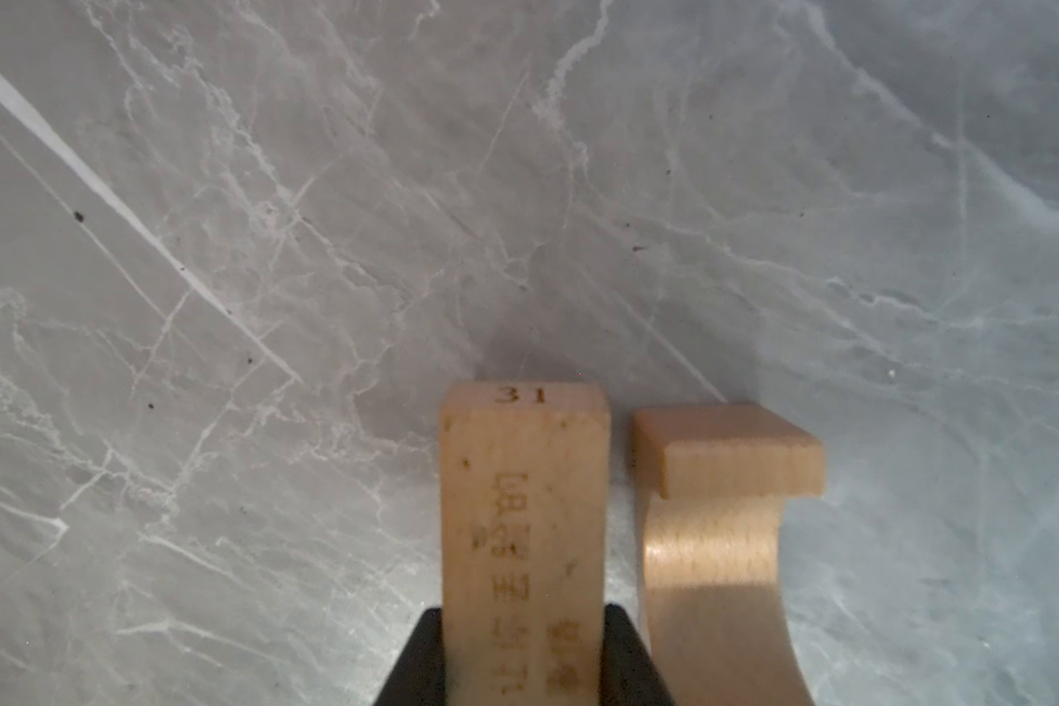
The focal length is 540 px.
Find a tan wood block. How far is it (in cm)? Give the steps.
Position in the image: (521, 434)
Edge pixels: (443, 602), (603, 602)
Apparent span = 603 - 443 = 160 px
Physical span ≈ 2.4 cm
Depth = focal length * physical span / apparent span = 540 * 2.4 / 160 = 8.1 cm
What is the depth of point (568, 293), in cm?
12.6
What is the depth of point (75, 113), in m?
0.128
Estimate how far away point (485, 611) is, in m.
0.082
